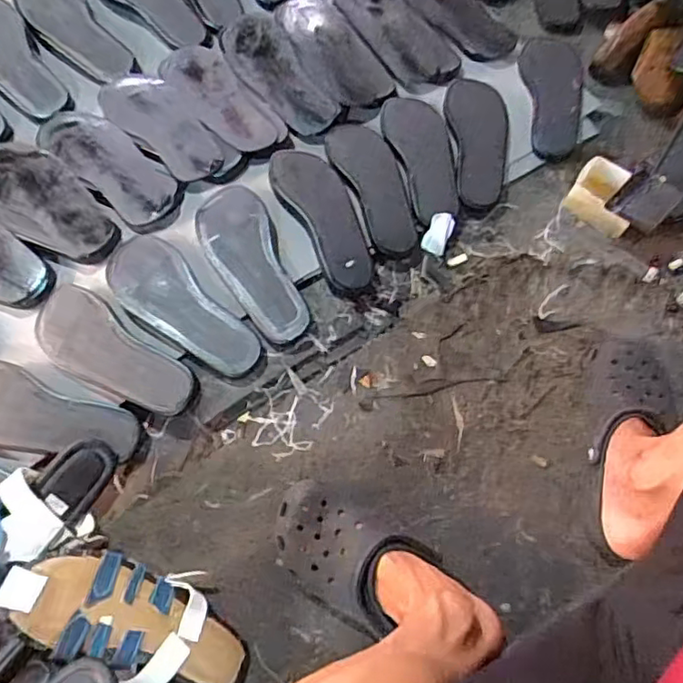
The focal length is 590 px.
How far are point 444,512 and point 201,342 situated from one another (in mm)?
346

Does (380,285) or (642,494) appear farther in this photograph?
(380,285)

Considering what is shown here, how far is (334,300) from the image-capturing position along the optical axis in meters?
0.743

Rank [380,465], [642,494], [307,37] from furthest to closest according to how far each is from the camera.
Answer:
1. [307,37]
2. [380,465]
3. [642,494]

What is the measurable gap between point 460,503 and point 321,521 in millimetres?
172

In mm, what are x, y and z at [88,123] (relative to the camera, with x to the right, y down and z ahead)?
(-368, -318, 855)

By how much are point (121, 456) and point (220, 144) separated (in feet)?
1.421

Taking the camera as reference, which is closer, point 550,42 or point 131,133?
point 131,133

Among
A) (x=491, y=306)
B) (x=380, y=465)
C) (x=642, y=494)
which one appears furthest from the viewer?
(x=491, y=306)

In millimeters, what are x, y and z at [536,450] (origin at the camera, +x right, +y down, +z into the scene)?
(233, 130, 704)

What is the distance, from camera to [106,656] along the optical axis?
0.535 m

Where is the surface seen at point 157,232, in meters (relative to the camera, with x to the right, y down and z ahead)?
(-0.236, -0.139, 0.755)

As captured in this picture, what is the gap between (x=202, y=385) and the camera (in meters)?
0.698

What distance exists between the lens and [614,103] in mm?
898

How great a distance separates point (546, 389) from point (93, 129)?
723 millimetres

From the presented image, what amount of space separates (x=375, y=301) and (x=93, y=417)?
0.373m

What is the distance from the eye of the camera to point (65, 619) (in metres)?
0.530

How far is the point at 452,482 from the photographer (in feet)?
2.265

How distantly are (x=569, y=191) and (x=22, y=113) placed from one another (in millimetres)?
807

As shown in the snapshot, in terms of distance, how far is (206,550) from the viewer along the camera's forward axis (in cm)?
64.6

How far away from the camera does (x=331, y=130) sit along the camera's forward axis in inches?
33.35

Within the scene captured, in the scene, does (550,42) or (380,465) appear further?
(550,42)

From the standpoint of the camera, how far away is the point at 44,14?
914mm
